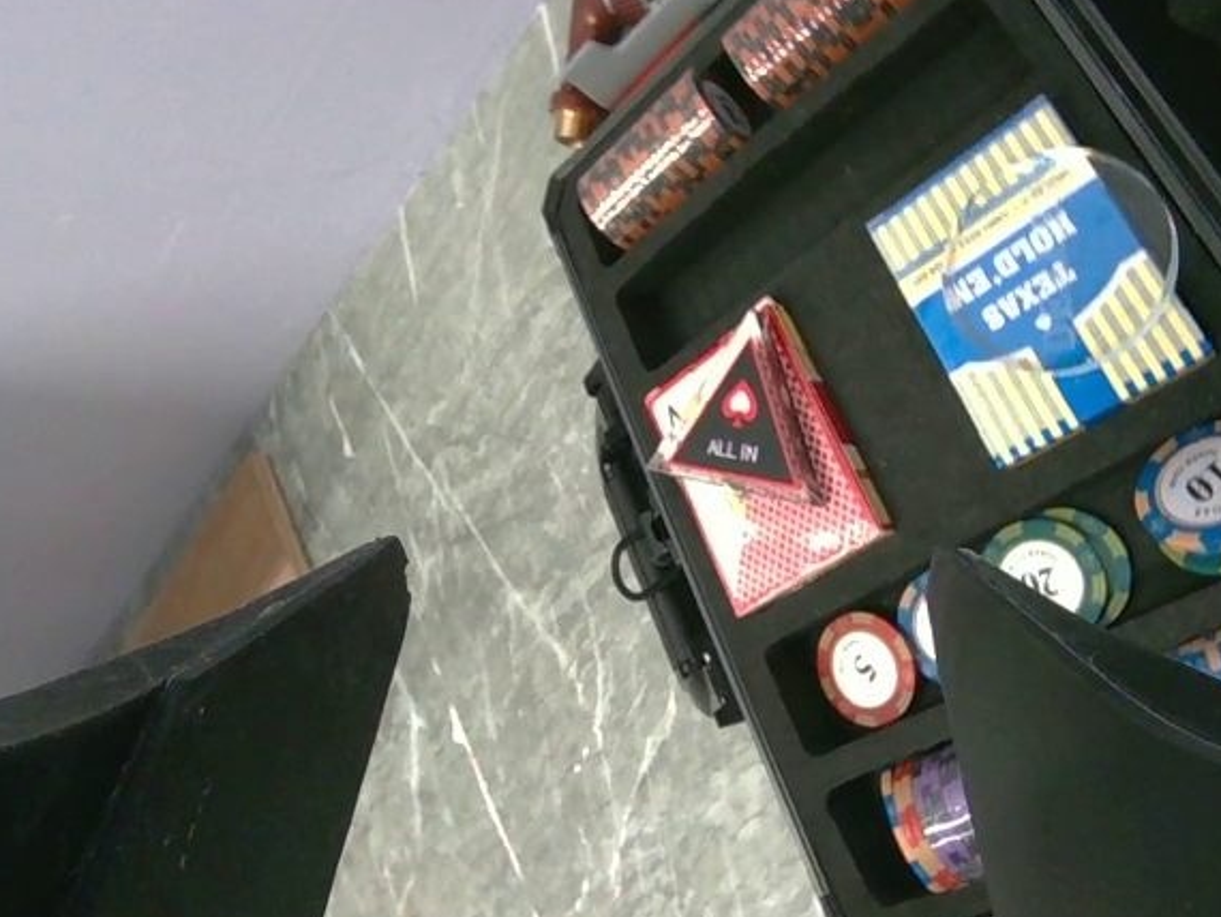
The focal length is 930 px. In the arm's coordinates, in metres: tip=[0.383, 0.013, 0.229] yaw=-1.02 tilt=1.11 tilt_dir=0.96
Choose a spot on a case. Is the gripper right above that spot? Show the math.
Case: pixel (1005, 35)
Spot straight below the gripper: (1042, 551)
Error right in the image ≈ -0.005 m
Error up in the image ≈ 0.168 m
Image right, in the arm's axes = (cos(yaw), sin(yaw)) = (cos(-1.02), sin(-1.02)) = (0.523, -0.852)
Image up, in the arm's axes = (-sin(yaw), cos(yaw)) = (0.852, 0.523)
Move = error right × image right + error up × image up = -0.005 × (0.523, -0.852) + 0.168 × (0.852, 0.523) = (0.141, 0.092) m
New position = tip + move = (0.383, 0.013) + (0.141, 0.092) = (0.524, 0.105) m
Length of the move = √(0.141² + 0.092²) = 0.168 m
Lined up (within 0.02 m)? 0.168 ≥ 0.02, so no
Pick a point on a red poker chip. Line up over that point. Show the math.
Red poker chip: pixel (866, 656)
Spot straight below the gripper: (1042, 551)
Error right in the image ≈ -0.062 m
Error up in the image ≈ -0.037 m
Image right, in the arm's axes = (cos(yaw), sin(yaw)) = (cos(-1.02), sin(-1.02)) = (0.523, -0.852)
Image up, in the arm's axes = (-sin(yaw), cos(yaw)) = (0.852, 0.523)
Move = error right × image right + error up × image up = -0.062 × (0.523, -0.852) + (-0.037) × (0.852, 0.523) = (-0.064, 0.033) m
New position = tip + move = (0.383, 0.013) + (-0.064, 0.033) = (0.319, 0.046) m
Length of the move = √((-0.064)² + 0.033²) = 0.072 m
Lined up before moving (within 0.02 m)? 0.072 ≥ 0.02, so no
